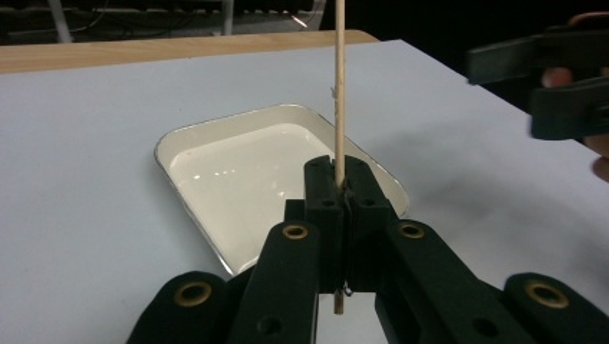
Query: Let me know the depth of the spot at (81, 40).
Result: Approx. 1.472 meters
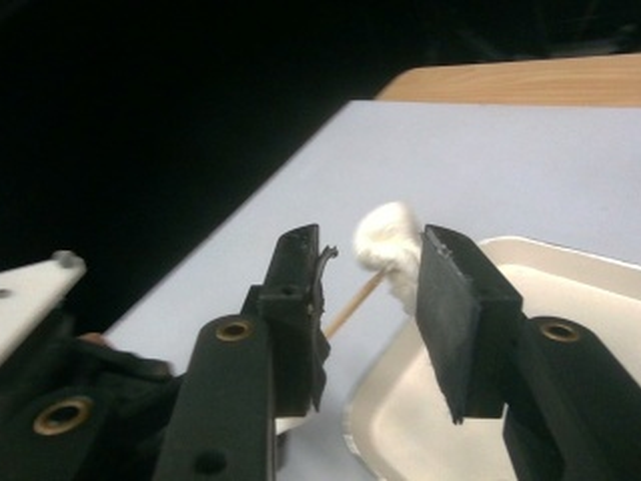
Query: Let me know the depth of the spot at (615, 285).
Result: Approx. 0.211 meters
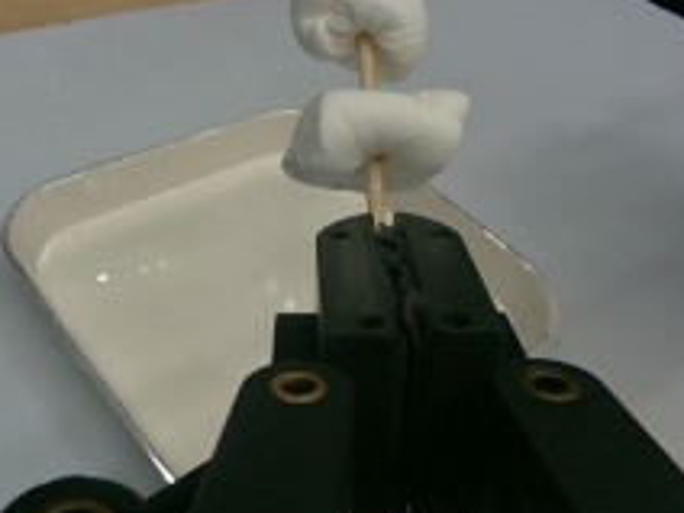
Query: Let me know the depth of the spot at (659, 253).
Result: Approx. 0.309 meters
